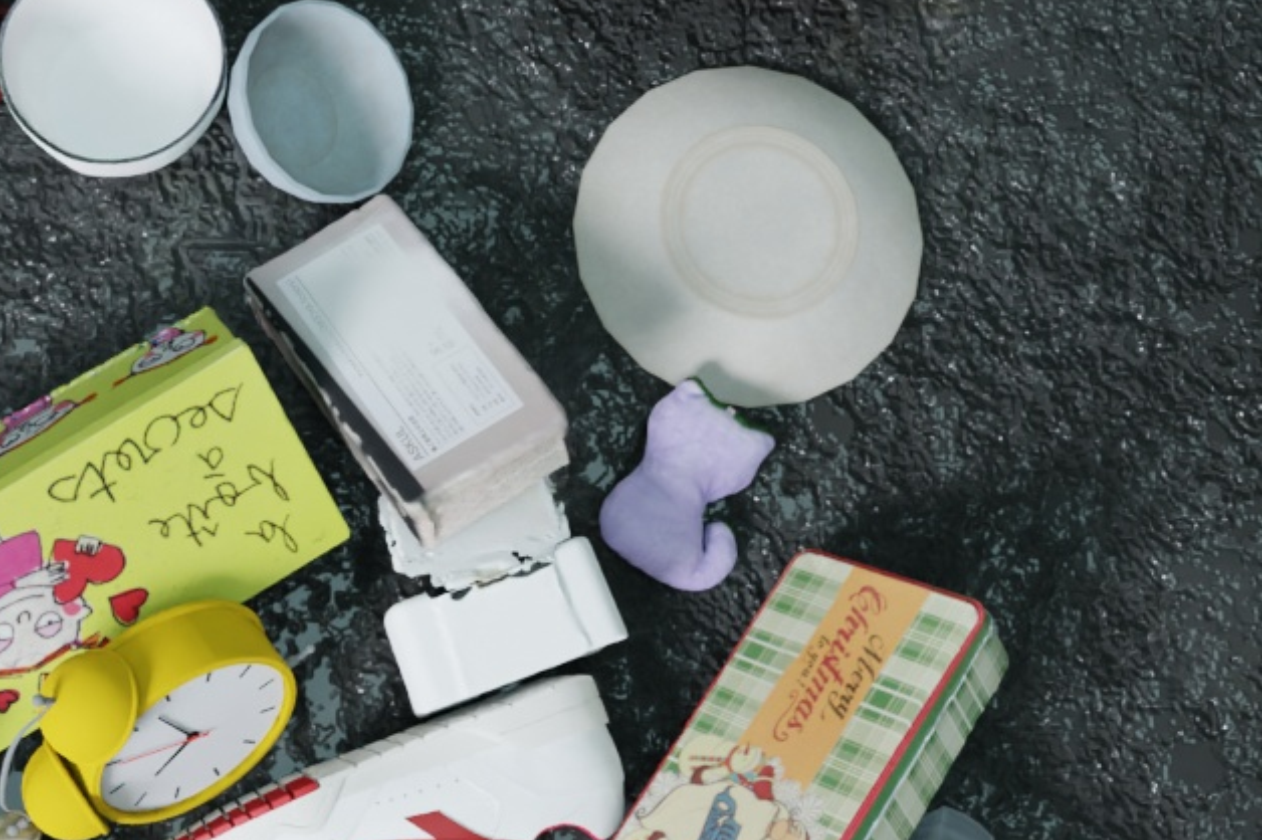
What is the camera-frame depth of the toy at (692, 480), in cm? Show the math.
Edges: (731, 411), (645, 575)
Real span across the line of sight: about 9.5 cm
Apparent span = sqrt((731 - 645)^2 + (575 - 411)^2) = 185 px
Focal length: about 1840 px
Depth = focal length * real span / apparent span = 1840 * 9.5 / 185 = 94.5 cm
